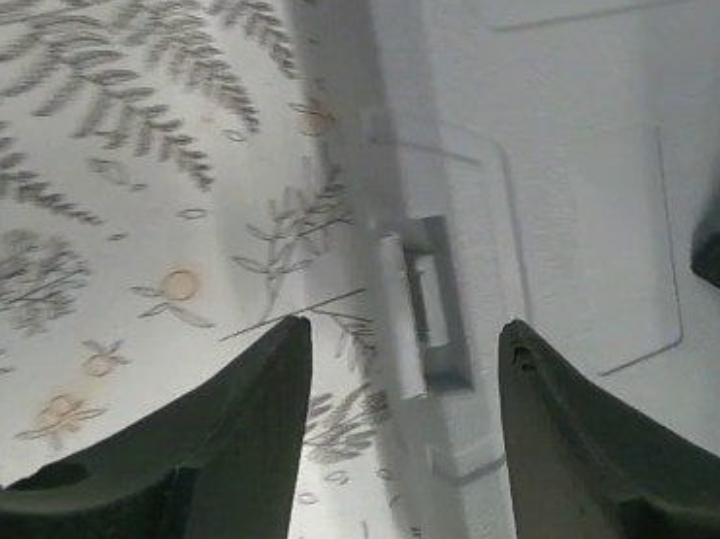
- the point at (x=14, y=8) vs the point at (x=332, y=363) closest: The point at (x=14, y=8)
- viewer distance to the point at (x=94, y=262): 0.190 m
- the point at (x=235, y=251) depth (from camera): 0.203 m
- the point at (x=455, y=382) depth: 0.185 m
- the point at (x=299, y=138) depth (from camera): 0.205 m
